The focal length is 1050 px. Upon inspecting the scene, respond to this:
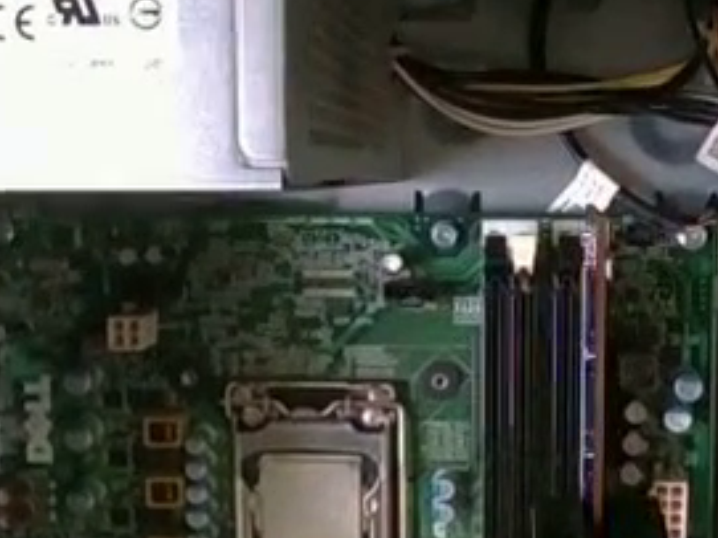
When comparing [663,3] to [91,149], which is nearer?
[91,149]

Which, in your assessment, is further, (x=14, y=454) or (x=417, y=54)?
(x=14, y=454)

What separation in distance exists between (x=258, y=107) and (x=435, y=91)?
133 mm

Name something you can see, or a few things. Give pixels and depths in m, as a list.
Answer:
- processor socket [311,510]: 0.317 m

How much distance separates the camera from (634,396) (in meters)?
0.298

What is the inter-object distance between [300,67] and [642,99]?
149 mm

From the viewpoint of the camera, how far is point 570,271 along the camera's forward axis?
28.8 cm

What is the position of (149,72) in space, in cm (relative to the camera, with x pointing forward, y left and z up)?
(17.0, 3.2, 3.1)

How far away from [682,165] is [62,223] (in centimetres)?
18.6

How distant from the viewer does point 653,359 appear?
0.295 metres

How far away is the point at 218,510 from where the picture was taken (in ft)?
1.068

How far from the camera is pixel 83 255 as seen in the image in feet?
1.072

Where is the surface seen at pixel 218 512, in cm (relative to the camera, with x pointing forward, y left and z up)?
(32.6, 4.1, -7.4)

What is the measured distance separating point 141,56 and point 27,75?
0.061ft

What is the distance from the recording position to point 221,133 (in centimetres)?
16.9

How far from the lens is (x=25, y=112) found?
0.571 ft

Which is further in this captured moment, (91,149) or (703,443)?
(703,443)

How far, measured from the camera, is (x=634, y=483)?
0.967 ft
